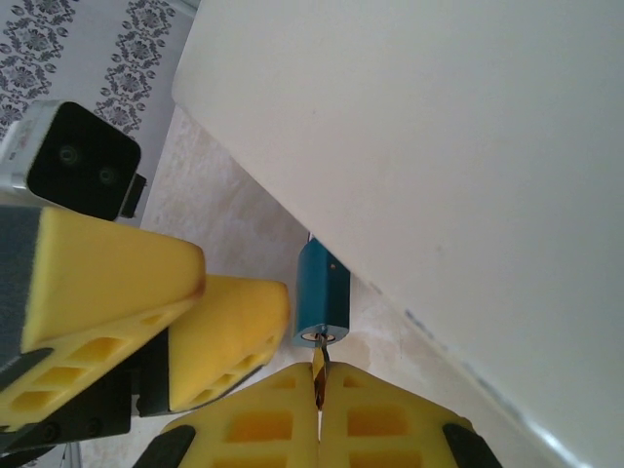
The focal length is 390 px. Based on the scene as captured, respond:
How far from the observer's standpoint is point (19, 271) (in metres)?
0.084

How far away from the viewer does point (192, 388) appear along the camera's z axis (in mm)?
144

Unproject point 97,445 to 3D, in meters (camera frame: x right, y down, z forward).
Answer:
(-0.261, 0.251, 0.460)

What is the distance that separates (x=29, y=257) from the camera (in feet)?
0.278

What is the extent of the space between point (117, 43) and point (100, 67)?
5.1 cm

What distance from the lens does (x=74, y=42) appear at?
592 mm

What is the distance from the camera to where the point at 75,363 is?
9.1cm

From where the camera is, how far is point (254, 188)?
10.95 inches

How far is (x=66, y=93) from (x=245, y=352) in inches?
25.00

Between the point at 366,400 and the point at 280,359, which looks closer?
the point at 366,400

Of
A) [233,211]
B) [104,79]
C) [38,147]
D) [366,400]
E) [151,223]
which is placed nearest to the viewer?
[366,400]

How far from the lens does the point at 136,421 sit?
365 mm

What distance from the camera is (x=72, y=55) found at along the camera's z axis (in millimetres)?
592

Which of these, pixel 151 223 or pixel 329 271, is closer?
pixel 329 271

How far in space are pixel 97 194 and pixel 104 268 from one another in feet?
0.310

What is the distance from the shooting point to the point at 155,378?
0.152m

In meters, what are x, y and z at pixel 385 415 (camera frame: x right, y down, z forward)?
(0.014, 0.033, 0.071)

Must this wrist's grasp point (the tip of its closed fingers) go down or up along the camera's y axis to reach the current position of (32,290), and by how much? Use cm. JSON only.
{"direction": "up", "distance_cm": 2.4}

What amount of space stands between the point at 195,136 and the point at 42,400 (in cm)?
40.0

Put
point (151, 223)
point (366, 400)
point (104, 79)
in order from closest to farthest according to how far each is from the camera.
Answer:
point (366, 400), point (151, 223), point (104, 79)

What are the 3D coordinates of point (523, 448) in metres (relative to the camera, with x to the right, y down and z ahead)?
(0.055, 0.055, 0.099)

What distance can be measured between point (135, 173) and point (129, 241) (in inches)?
3.93

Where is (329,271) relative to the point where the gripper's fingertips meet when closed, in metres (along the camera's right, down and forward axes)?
(0.003, -0.027, 0.001)

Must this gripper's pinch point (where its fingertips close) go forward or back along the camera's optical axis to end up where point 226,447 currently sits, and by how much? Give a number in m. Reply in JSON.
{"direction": "back", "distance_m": 0.035}

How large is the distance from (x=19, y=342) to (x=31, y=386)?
0.019 meters

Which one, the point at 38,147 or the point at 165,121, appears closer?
the point at 38,147

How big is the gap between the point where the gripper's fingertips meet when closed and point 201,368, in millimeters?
68
